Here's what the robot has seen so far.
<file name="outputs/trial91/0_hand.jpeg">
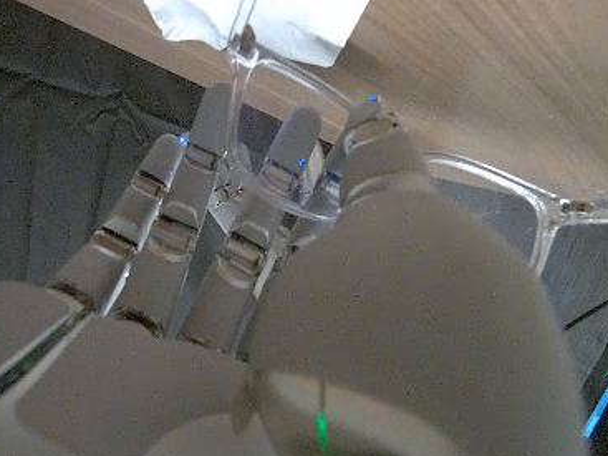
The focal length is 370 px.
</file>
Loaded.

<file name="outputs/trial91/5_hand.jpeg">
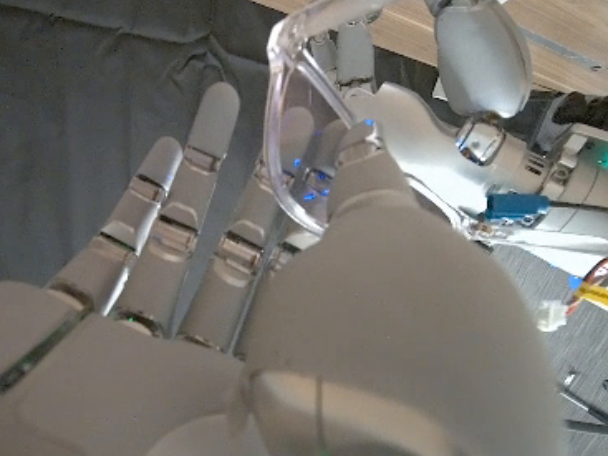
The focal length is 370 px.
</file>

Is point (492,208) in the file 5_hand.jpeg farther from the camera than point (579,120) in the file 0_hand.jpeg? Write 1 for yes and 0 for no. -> 0
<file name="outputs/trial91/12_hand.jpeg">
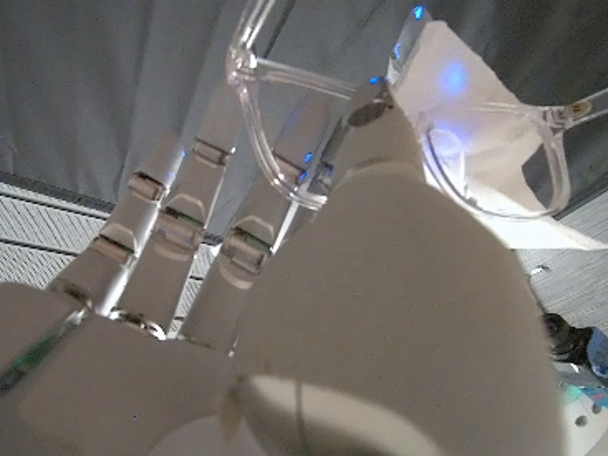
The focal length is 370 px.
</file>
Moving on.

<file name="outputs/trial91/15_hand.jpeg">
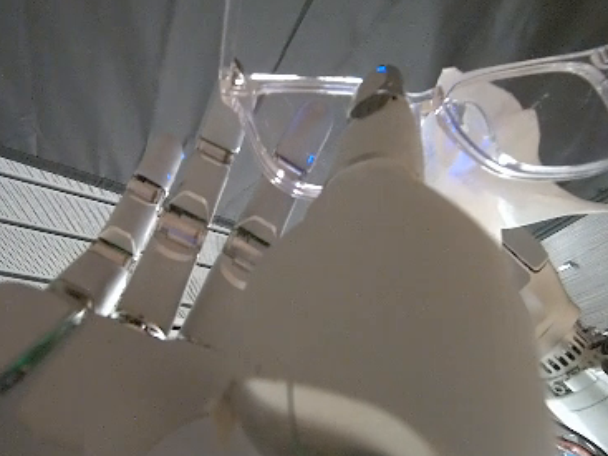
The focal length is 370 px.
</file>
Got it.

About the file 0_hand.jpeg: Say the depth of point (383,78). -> ~34.0 centimetres
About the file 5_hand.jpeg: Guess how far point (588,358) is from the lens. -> ~196.0 centimetres
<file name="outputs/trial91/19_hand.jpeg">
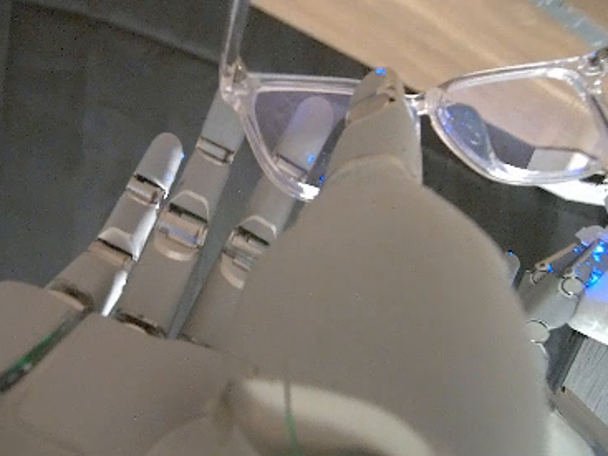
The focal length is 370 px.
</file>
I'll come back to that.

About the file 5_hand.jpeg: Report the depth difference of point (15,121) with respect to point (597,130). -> ~17.2 centimetres
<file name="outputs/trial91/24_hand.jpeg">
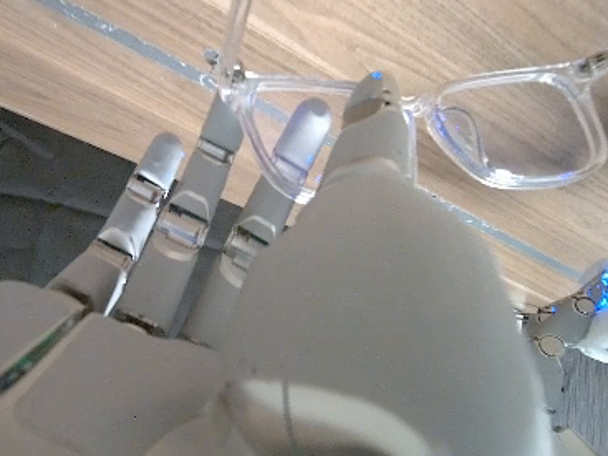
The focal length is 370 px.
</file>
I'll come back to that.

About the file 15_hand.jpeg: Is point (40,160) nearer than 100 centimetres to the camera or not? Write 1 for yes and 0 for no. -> 1
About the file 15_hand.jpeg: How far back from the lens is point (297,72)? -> ~62.3 centimetres
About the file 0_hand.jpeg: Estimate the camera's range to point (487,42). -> ~23.4 centimetres
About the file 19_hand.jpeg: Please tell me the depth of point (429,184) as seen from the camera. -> ~72.1 centimetres
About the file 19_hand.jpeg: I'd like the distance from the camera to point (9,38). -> ~39.7 centimetres
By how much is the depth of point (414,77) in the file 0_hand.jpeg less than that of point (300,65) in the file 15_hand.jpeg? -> 30.0 centimetres
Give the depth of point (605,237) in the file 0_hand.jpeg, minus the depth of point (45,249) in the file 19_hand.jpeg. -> 124.5 centimetres
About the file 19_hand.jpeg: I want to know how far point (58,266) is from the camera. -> ~46.7 centimetres
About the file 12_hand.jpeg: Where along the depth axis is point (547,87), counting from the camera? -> ~73.0 centimetres
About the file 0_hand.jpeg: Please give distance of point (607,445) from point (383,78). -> ~196.8 centimetres
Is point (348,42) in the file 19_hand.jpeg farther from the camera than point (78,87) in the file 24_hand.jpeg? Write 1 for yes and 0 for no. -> 1
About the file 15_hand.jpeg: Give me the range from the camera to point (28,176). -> ~131.5 centimetres
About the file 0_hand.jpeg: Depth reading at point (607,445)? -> ~169.3 centimetres
